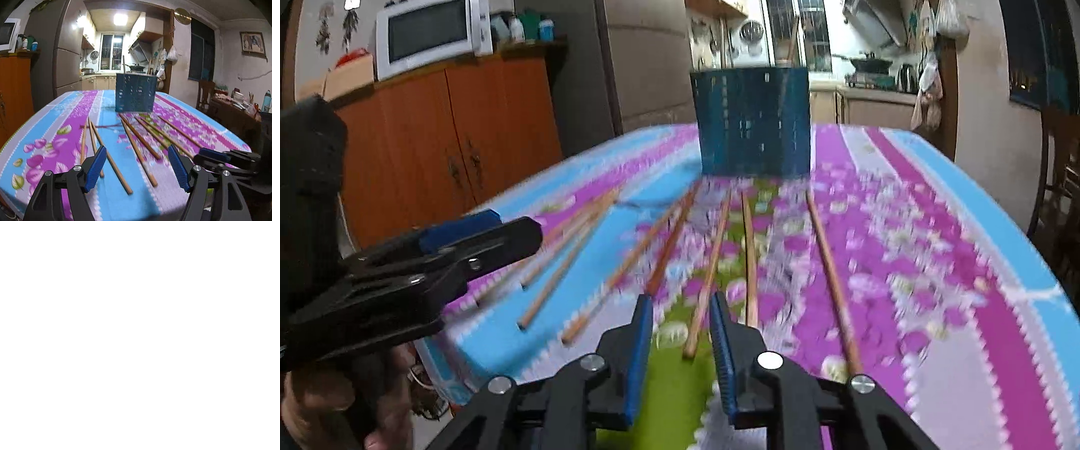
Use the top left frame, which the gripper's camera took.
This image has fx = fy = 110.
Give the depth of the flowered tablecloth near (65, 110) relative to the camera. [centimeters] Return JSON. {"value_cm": 37.7}
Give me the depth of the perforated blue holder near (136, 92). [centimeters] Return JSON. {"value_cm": 37.1}
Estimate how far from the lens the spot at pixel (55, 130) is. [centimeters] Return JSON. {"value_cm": 23.7}
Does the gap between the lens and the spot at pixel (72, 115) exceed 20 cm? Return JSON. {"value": true}
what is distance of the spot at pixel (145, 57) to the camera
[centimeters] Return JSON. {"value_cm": 235.4}
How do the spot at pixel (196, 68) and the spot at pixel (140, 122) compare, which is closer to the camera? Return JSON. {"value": "spot at pixel (140, 122)"}
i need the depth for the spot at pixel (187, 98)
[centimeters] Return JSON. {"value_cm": 179.7}
